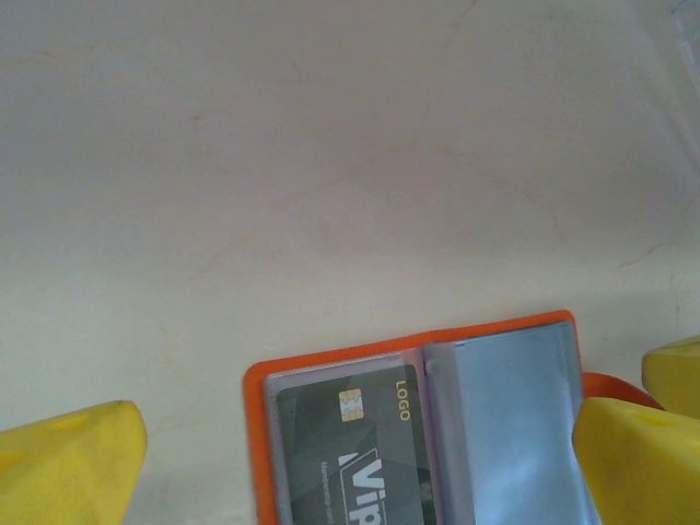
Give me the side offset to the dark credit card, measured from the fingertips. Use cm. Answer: Roughly 0.2 cm left for the dark credit card.
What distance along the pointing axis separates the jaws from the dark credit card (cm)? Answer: 4.5 cm along the approach axis.
